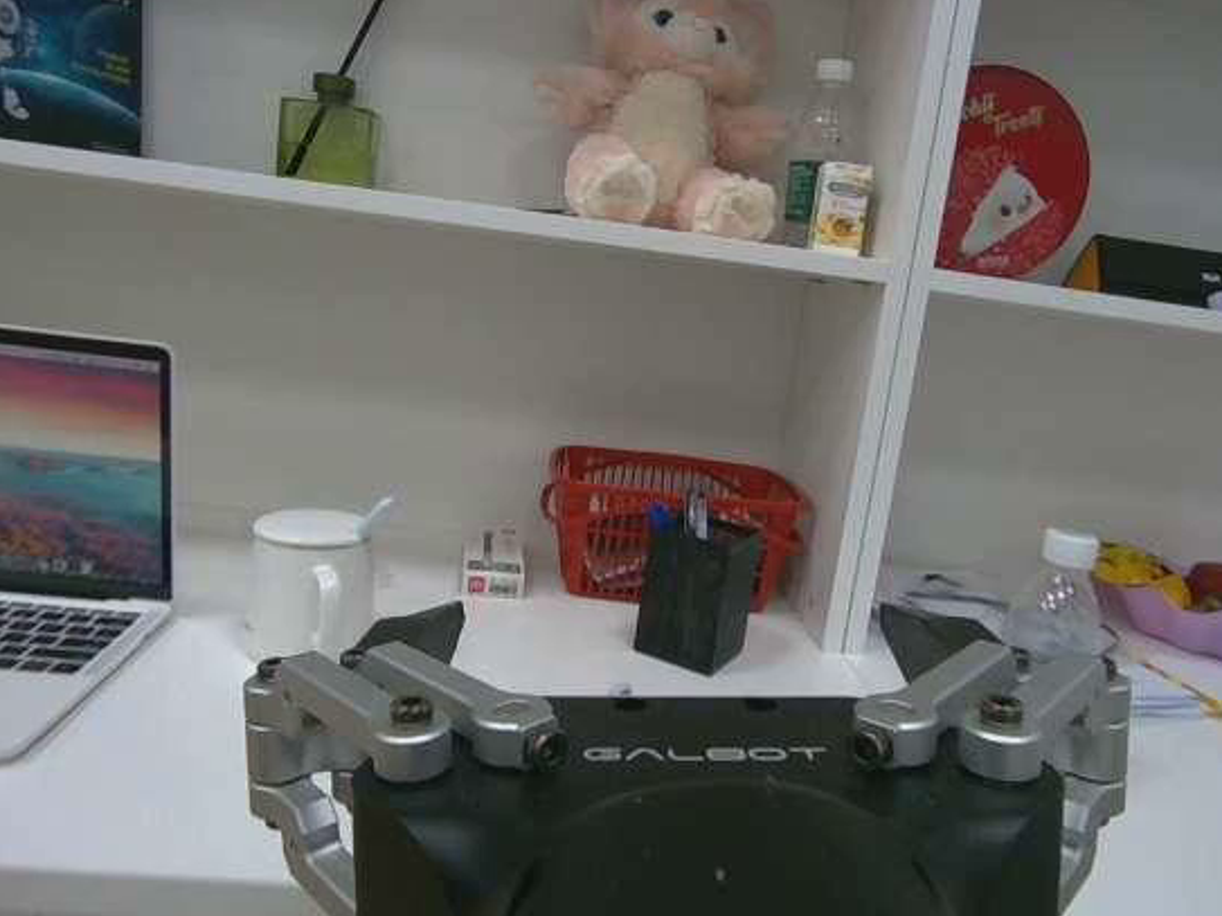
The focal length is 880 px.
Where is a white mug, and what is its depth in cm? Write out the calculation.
Location: (313, 586)
Edge pixels: (253, 584), (372, 584)
Size in the image = 372 − 253 = 119 px
Physical size ≈ 8.1 cm
Depth = focal length × physical size ÷ size in the image = 880 × 8.1 ÷ 119 = 59.9 cm
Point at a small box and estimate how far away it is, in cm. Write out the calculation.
Location: (493, 563)
Edge pixels: (462, 563), (523, 563)
Size in the image = 523 − 462 = 61 px
Physical size ≈ 5.7 cm
Depth = focal length × physical size ÷ size in the image = 880 × 5.7 ÷ 61 = 82.2 cm
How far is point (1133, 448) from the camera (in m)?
1.03
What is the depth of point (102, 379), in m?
0.61
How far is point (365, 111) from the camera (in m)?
0.85
